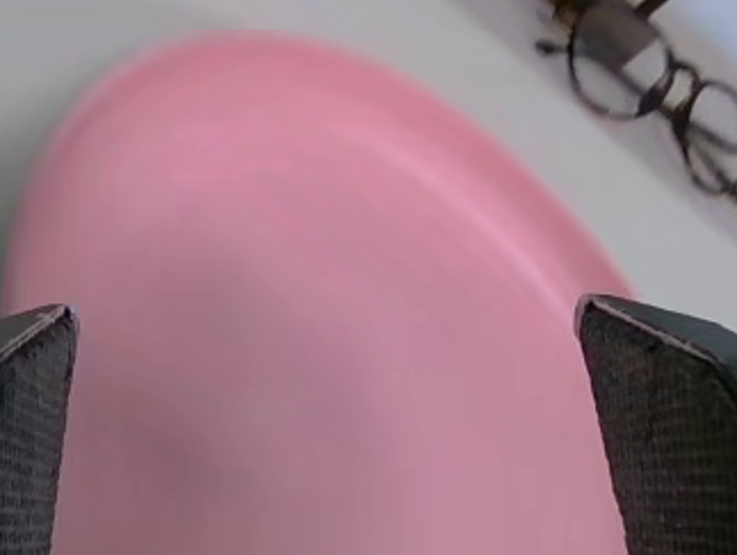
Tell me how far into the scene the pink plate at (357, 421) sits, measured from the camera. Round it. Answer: Around 8 in.
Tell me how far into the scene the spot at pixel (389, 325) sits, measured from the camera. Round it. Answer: Around 9 in.
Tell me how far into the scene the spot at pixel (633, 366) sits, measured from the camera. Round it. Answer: Around 4 in.
